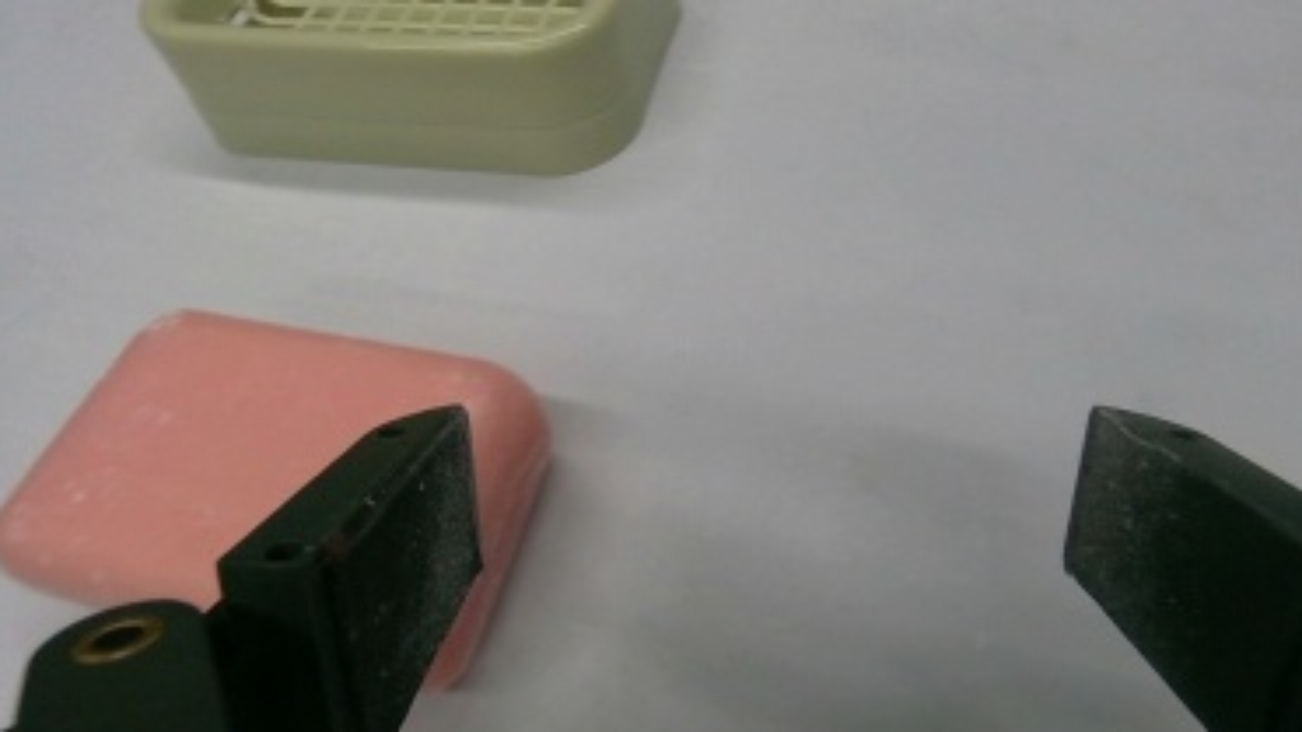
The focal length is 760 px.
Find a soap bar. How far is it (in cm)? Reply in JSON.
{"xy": [232, 464], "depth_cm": 12.1}
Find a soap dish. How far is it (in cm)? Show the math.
Location: (414, 82)
Edge pixels: (183, 87), (652, 87)
Span in the image = 652 - 183 = 469 px
Real span ≈ 11.6 cm
Depth = focal length × real span / span in the image = 760 × 11.6 / 469 = 18.8 cm
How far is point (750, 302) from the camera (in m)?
0.164
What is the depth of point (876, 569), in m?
0.133
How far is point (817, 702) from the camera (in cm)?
12.2
